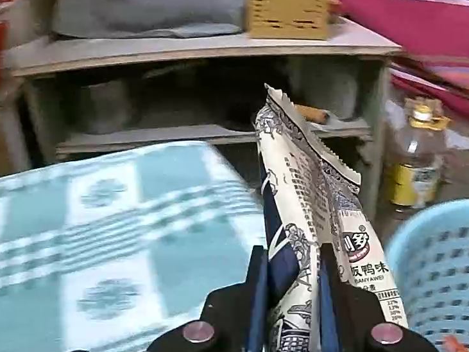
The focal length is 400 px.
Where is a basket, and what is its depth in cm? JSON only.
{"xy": [285, 4], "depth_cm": 72.3}
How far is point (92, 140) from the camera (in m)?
0.799
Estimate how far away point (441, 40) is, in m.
1.155
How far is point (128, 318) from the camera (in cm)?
25.3
